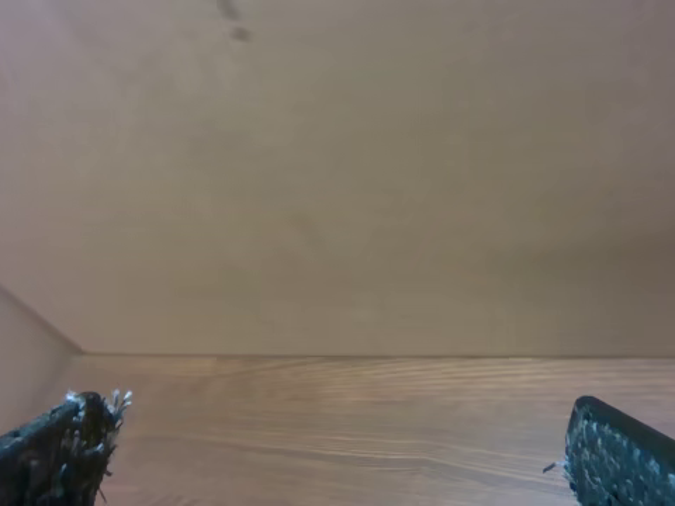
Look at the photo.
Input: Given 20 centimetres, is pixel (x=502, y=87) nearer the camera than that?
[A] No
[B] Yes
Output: [A] No
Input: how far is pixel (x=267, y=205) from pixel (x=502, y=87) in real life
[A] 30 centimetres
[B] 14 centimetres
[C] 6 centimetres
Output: [A] 30 centimetres
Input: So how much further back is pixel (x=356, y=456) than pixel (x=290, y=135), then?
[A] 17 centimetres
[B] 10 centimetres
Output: [A] 17 centimetres
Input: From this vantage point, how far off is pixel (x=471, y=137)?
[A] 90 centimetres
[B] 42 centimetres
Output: [B] 42 centimetres
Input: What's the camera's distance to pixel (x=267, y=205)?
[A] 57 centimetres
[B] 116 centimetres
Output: [A] 57 centimetres
